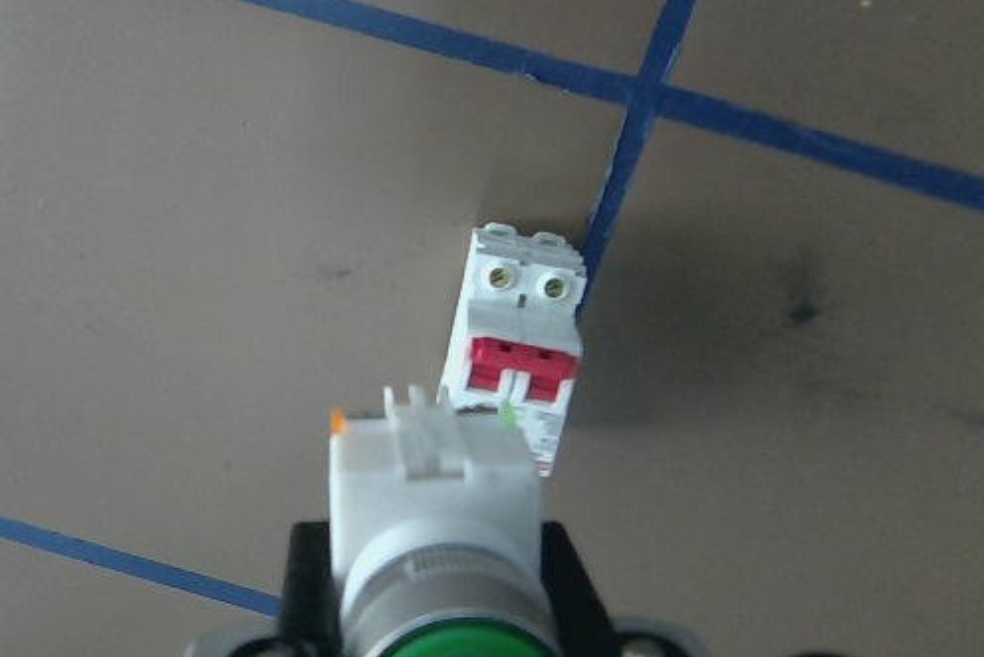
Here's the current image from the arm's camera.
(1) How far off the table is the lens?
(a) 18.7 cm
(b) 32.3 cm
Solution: (b)
